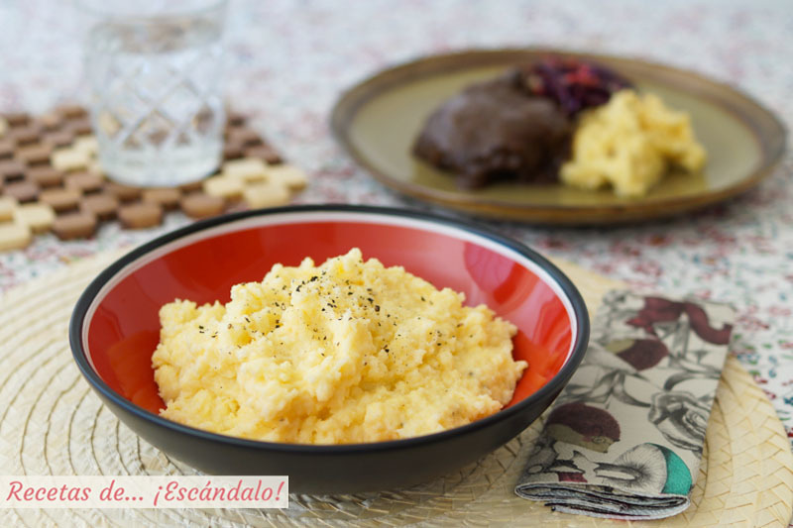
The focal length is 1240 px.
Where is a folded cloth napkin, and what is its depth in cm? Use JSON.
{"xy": [632, 411], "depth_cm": 48.4}
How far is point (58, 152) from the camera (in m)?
0.725
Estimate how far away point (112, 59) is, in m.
0.687
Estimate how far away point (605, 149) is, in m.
0.707
